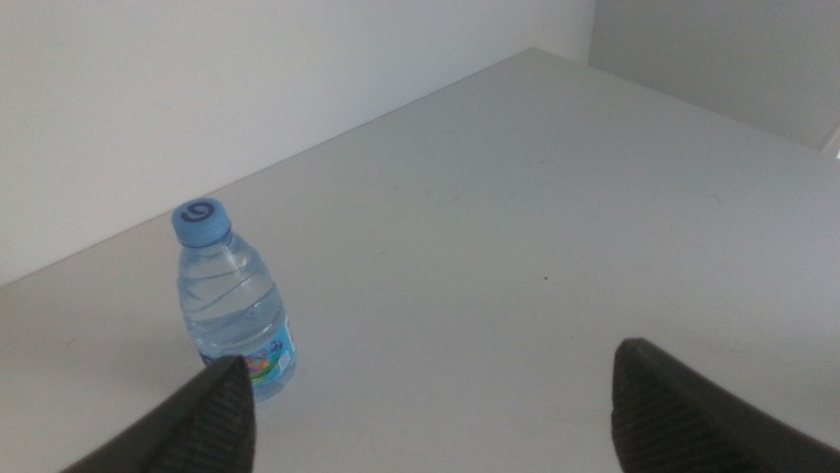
Is the cap at 200,217 narrow enough to fit between the fingers when they open to 10 millimeters? Yes or no?

no

With the wrist camera held in place, toward which side should the bottle be moved to centre it horizontally in the image?

right

What is the camera-frame offset (left/right, up/down, forward/back) of the cap at 200,217 relative to the bottle at 231,302? Answer in mm.

14 millimeters to the left, then 52 millimeters up, then 15 millimeters back

